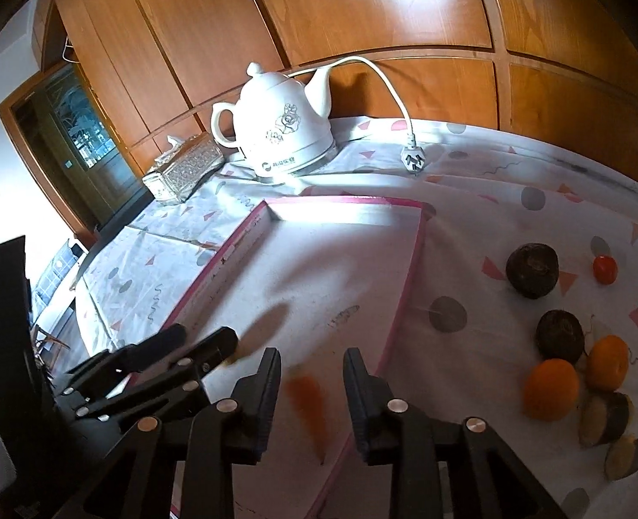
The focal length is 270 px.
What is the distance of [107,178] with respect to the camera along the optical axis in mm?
2906

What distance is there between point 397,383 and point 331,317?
7.1 centimetres

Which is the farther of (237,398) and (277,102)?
(277,102)

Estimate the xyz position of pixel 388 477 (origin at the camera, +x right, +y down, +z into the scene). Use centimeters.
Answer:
(4.1, 12.1, 10.9)

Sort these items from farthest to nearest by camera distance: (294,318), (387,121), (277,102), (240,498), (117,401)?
1. (387,121)
2. (277,102)
3. (294,318)
4. (240,498)
5. (117,401)

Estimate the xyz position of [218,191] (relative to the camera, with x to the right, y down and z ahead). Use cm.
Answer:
(-18.3, -12.8, 45.6)

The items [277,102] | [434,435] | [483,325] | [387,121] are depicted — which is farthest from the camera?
[387,121]

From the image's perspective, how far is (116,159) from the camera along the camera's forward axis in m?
2.93

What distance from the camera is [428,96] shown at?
0.35 m

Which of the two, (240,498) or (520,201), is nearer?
(240,498)

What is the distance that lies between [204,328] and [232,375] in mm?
64

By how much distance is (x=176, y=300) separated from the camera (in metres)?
0.28

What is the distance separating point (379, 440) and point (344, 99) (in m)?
0.50

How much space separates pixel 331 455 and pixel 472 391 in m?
0.10

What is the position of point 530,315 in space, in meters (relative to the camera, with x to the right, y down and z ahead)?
(0.159, 0.037, 0.150)

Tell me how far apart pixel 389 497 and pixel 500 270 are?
7.35 inches

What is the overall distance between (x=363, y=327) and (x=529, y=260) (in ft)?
0.47

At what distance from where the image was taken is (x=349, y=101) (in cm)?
42.5

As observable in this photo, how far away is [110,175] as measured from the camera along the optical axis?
2937 mm

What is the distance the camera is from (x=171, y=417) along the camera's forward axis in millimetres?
75

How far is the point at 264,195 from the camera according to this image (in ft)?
1.22

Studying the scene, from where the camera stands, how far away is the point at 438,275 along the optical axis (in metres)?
0.20

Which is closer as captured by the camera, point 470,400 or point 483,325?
point 470,400
